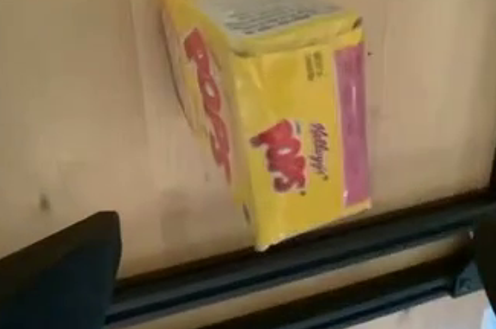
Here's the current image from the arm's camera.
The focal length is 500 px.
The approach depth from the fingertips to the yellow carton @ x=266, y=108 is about 0.040 metres.
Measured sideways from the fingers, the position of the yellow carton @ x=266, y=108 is 0.007 metres left.
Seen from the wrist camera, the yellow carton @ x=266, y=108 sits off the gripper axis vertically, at 0.018 metres up.
